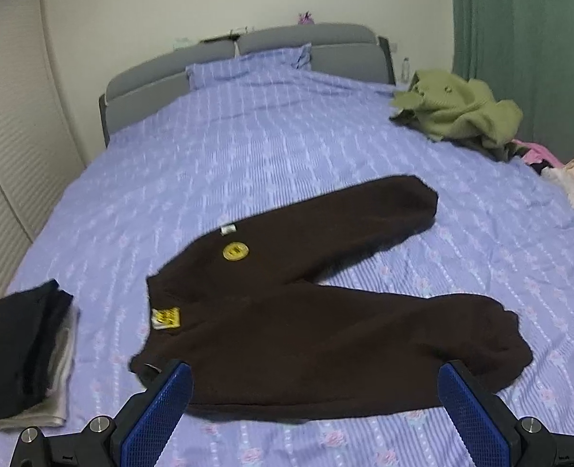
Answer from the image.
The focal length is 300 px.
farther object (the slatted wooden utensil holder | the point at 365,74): Not in frame
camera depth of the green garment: 760 mm
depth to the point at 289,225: 518 mm
